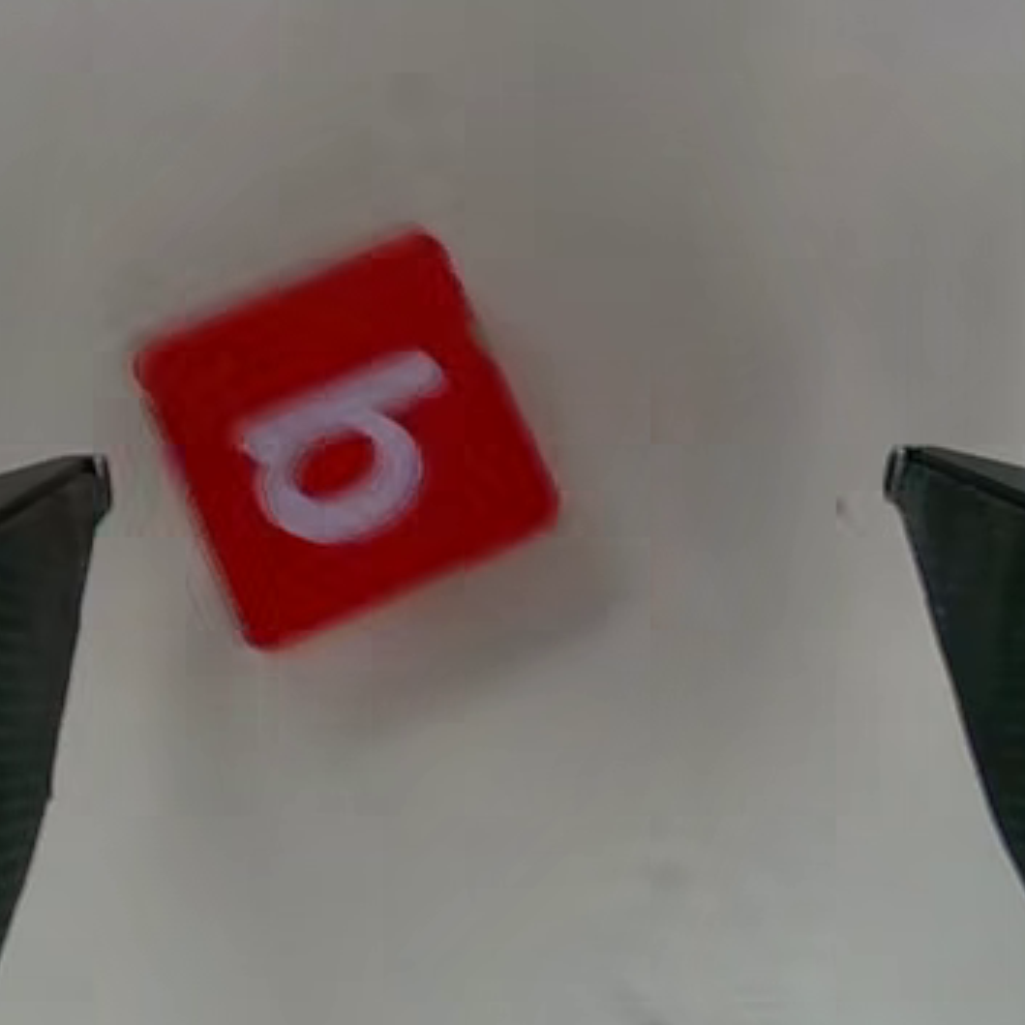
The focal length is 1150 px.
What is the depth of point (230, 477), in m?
0.118
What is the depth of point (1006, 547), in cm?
8.4
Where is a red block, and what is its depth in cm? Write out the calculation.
Pixel: (338, 419)
Endpoints: (193, 504), (499, 371)
Span in the image = √((499 − 193)² + (504 − 371)²) = 334 px
Real span ≈ 3.5 cm
Distance from the camera = focal length × real span ÷ span in the image = 1150 × 3.5 ÷ 334 = 12.1 cm
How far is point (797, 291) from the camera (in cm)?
14.2
